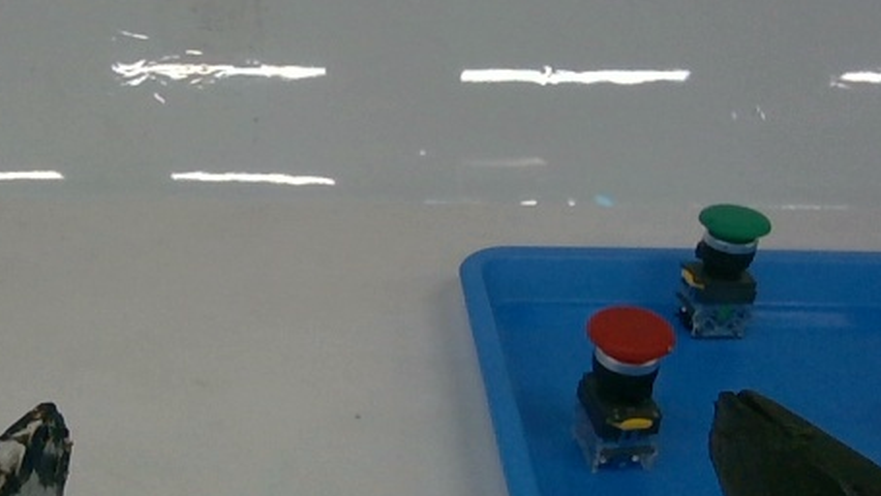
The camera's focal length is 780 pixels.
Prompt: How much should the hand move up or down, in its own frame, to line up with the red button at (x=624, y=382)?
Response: Go 15.7 cm down.

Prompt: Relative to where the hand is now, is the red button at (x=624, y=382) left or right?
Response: Right, I think.

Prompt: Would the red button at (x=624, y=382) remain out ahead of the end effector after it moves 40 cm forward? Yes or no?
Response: no

